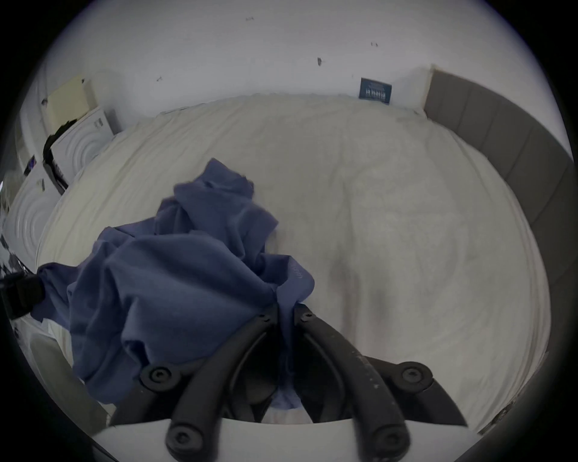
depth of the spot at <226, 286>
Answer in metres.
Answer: 0.130 metres
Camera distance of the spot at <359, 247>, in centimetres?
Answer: 16.4 centimetres
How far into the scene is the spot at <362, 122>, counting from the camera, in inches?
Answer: 13.9 inches
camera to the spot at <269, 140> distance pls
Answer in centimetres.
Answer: 28.5 centimetres
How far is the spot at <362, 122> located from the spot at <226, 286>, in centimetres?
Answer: 45.9 centimetres
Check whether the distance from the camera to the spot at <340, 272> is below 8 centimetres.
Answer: Nope
